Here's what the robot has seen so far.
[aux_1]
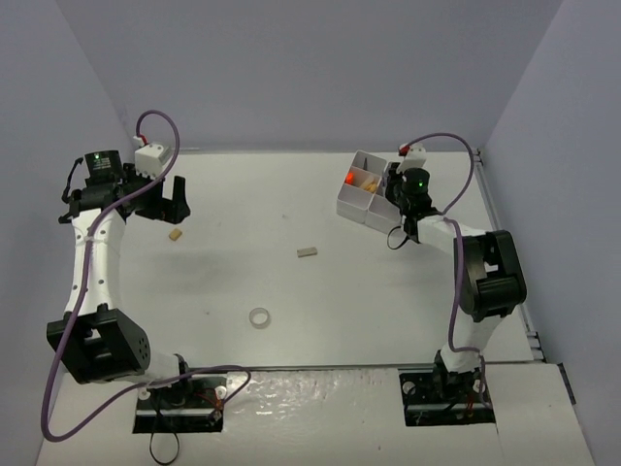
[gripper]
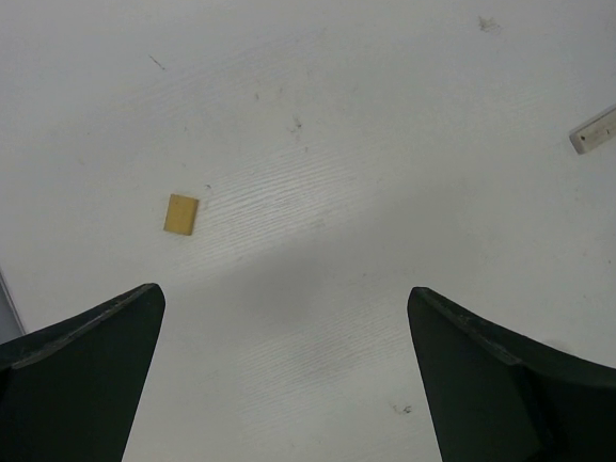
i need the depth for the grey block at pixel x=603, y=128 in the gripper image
about 15.1 in
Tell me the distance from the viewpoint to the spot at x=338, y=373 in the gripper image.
about 14.7 in
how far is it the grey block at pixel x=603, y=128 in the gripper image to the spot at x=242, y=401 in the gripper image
about 16.1 in
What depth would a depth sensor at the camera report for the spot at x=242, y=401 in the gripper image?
about 14.5 in
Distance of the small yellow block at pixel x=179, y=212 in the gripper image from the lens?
about 13.9 in
